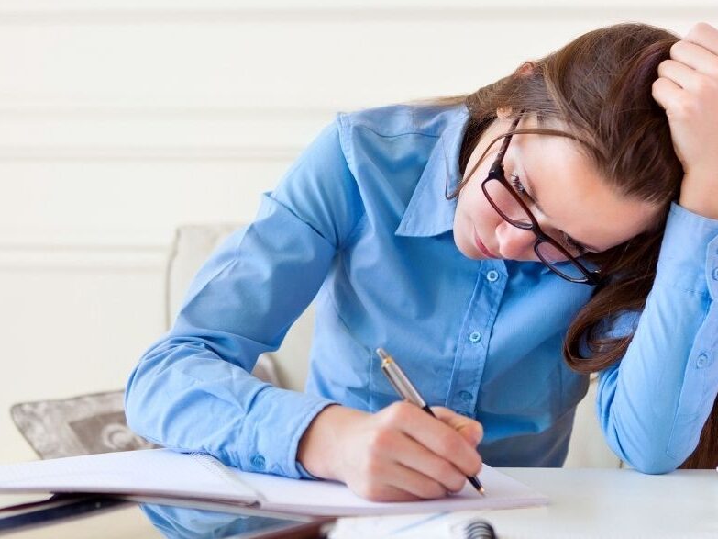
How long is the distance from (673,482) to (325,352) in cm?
48

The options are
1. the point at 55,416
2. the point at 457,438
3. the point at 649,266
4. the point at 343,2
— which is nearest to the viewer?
the point at 457,438

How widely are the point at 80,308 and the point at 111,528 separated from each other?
1633mm

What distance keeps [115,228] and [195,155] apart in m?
0.25

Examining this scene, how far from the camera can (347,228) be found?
124cm

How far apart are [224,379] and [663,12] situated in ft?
4.75

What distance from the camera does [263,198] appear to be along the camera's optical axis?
1.23 metres

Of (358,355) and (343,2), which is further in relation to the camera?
(343,2)

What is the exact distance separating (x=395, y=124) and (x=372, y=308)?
0.77ft

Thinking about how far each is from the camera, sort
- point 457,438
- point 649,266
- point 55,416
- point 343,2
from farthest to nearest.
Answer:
point 343,2
point 55,416
point 649,266
point 457,438

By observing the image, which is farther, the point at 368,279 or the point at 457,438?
the point at 368,279

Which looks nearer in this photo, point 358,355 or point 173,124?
point 358,355

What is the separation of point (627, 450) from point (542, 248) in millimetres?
256

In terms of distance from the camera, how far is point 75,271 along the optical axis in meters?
2.32

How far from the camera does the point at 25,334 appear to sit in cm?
236

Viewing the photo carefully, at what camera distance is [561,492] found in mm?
946

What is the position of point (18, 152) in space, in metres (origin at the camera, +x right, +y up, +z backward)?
(-0.76, 0.26, -2.31)

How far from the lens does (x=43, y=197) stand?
232 centimetres

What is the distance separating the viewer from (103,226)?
230cm

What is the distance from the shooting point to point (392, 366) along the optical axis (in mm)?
920

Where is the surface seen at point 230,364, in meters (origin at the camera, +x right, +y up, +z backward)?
(-0.13, -0.10, -1.06)

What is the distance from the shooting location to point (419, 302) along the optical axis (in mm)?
1216

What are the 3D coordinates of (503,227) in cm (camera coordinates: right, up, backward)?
(15, 4, -102)
